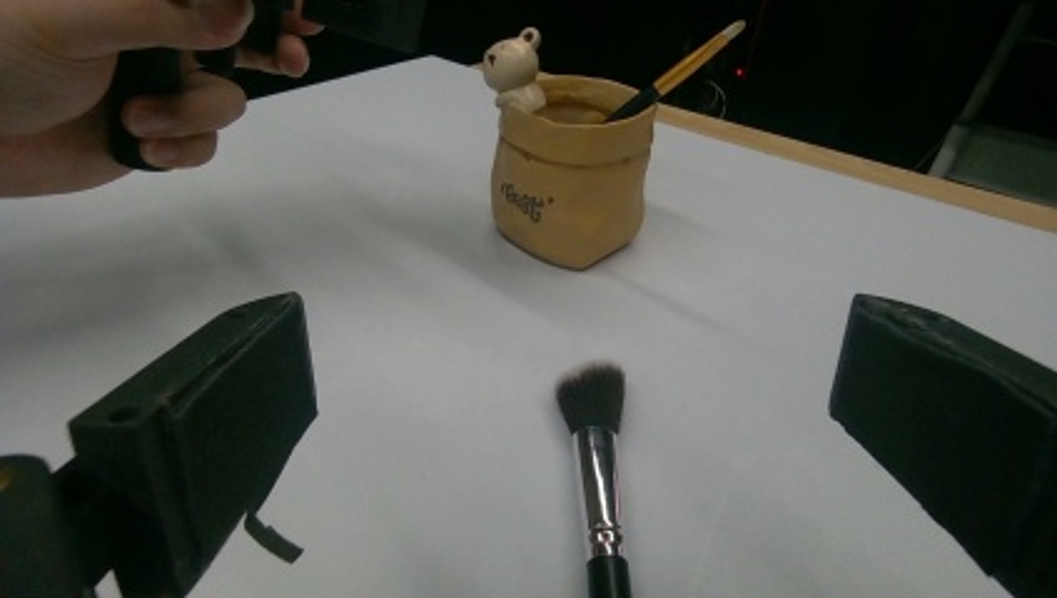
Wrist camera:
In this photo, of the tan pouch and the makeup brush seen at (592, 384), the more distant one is the tan pouch.
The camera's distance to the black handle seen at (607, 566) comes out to 15.0 centimeters.
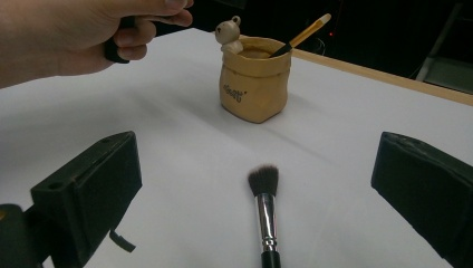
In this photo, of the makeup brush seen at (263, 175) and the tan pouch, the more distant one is the tan pouch.
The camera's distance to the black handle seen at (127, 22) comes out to 22.5 centimeters.
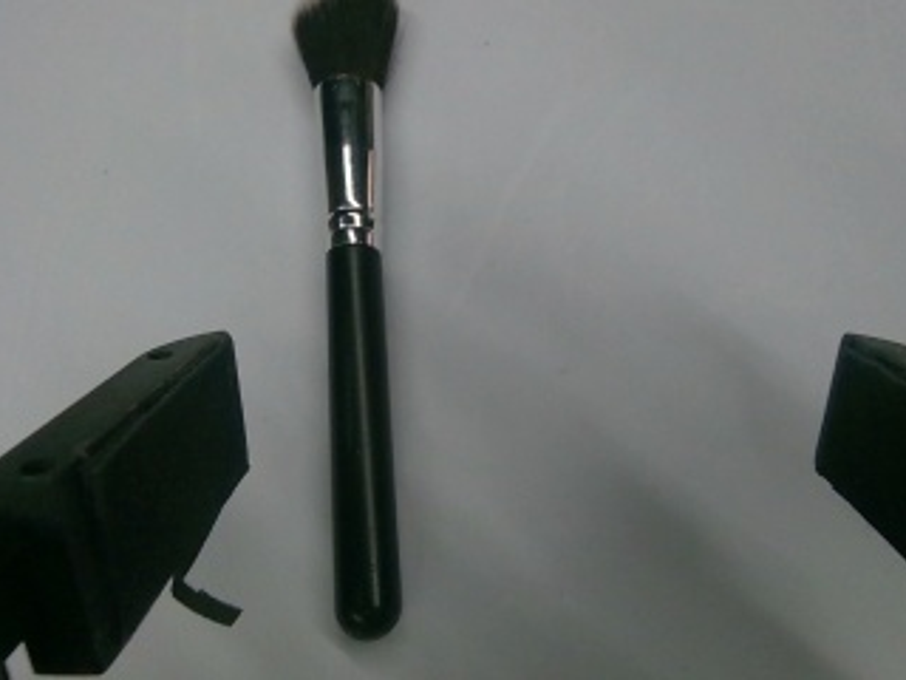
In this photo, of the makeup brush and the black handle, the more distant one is the makeup brush.
